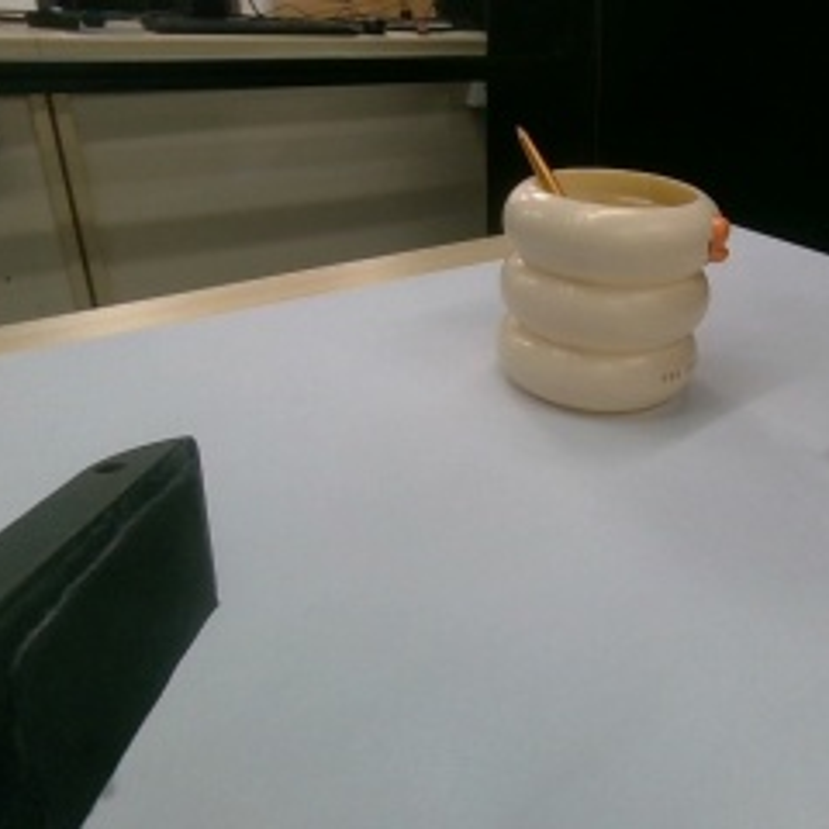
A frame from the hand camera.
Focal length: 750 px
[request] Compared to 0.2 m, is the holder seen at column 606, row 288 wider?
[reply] no
